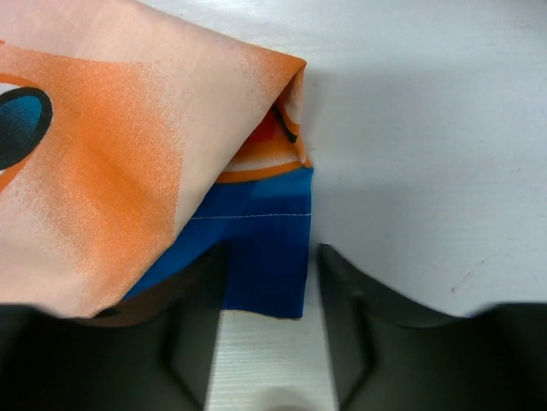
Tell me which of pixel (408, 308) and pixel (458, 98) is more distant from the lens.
pixel (458, 98)
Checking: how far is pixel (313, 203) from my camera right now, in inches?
5.7 in
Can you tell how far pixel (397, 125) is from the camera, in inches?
5.3 in
